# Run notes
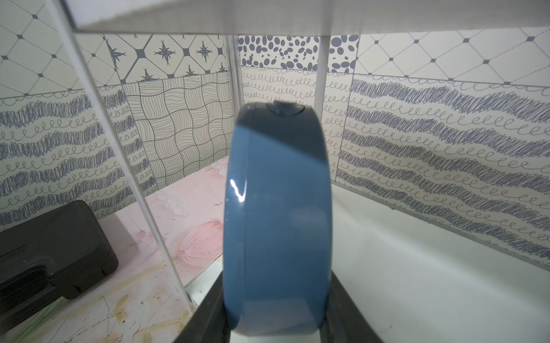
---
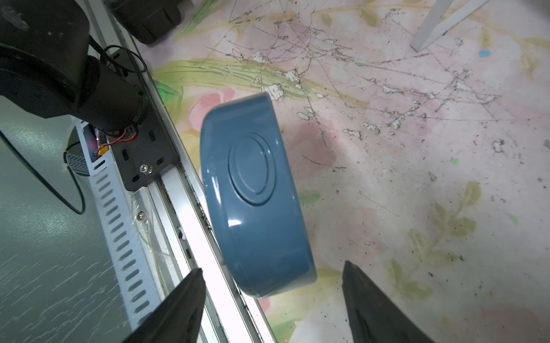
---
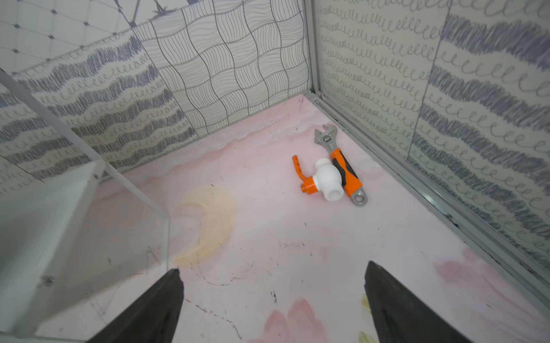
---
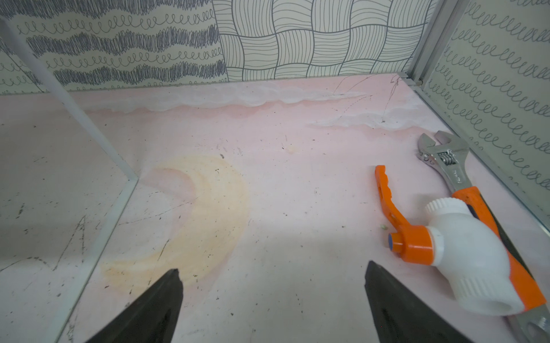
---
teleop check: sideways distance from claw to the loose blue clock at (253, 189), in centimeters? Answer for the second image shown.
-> 0.9 cm to the left
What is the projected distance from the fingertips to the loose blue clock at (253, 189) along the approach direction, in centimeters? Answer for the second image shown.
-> 0.6 cm
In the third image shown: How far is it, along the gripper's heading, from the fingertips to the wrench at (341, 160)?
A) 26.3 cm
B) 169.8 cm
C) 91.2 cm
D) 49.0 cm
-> A) 26.3 cm
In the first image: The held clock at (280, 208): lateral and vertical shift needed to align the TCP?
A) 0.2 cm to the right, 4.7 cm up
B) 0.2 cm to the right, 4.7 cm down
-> A) 0.2 cm to the right, 4.7 cm up
